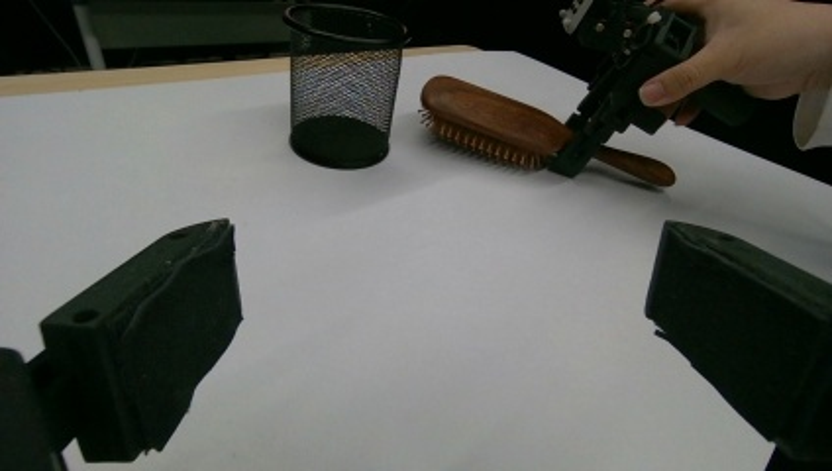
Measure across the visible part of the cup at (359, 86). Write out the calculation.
Real span ≈ 7.7 cm
Endpoints: (291, 86), (397, 86)
Apparent span = 397 - 291 = 106 px
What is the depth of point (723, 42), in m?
0.292
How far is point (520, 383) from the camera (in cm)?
21.0
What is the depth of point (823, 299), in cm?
6.4
